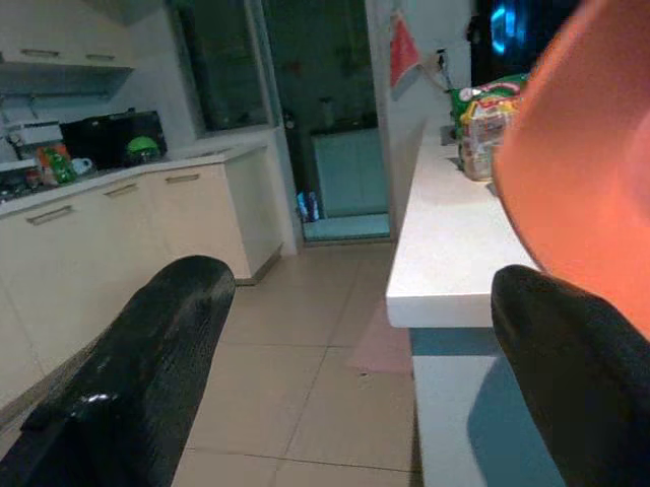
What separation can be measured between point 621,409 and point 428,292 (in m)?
0.31

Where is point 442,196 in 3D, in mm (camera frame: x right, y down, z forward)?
(179, -74, 654)

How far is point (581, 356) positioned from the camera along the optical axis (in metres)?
0.07

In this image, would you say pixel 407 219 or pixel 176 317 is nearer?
pixel 176 317

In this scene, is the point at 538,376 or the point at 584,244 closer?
the point at 538,376

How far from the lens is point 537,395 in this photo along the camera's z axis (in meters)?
0.08

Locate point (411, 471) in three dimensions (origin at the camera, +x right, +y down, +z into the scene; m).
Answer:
(0.211, 0.583, 1.047)

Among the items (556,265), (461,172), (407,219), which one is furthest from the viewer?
(461,172)

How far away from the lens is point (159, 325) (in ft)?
0.22

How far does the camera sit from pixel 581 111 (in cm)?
21.7

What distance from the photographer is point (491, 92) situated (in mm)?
735

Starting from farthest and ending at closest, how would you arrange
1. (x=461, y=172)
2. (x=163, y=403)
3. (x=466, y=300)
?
(x=461, y=172) → (x=466, y=300) → (x=163, y=403)

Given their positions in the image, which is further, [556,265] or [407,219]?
[407,219]

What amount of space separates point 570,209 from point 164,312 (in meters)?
0.21

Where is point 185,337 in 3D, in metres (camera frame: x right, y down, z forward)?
(-0.026, 0.017, 0.073)

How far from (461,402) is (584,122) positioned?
0.28 meters

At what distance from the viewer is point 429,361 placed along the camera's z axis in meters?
0.38

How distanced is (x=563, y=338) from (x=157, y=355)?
0.07 meters

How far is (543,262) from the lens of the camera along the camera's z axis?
0.20 m

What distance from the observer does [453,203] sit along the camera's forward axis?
0.61 metres

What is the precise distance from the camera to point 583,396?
0.222 ft

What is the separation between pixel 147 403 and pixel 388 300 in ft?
1.08

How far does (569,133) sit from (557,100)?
0.02 meters
